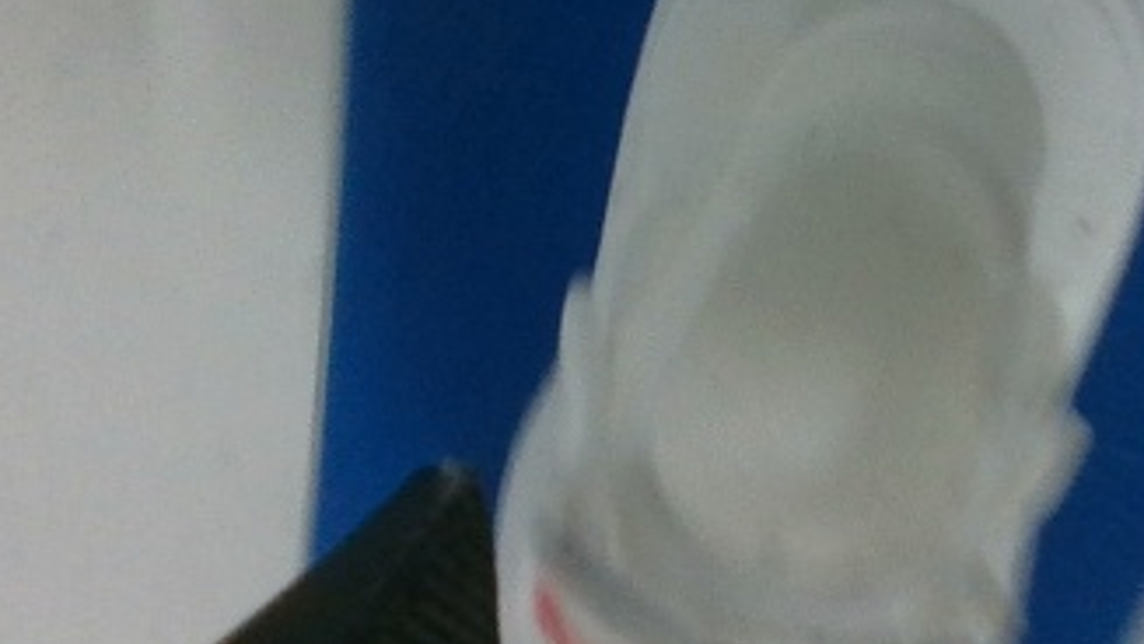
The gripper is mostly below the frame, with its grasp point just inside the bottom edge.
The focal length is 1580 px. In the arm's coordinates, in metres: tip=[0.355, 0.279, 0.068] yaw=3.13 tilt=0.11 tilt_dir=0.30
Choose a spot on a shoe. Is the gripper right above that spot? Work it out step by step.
Shoe: at (841, 414)
Spot straight below the gripper: (861, 338)
Offset right in the picture ≈ -0.002 m
Offset up in the picture ≈ -0.009 m
Picture right, in the arm's axes = (cos(yaw), sin(yaw)) = (cos(3.13), sin(3.13)) = (-1.000, 0.012)
Picture up, in the arm's axes = (-sin(yaw), cos(yaw)) = (-0.012, -1.000)
Move = offset right × picture right + offset up × picture up = -0.002 × (-1.000, 0.012) + (-0.009) × (-0.012, -1.000) = (0.002, 0.009) m
Target = tip + move = (0.355, 0.279) + (0.002, 0.009) = (0.357, 0.288) m
Distance to move = √(0.002² + 0.009²) = 0.009 m
Lined up (within 0.02 m)? 0.009 < 0.02, so yes
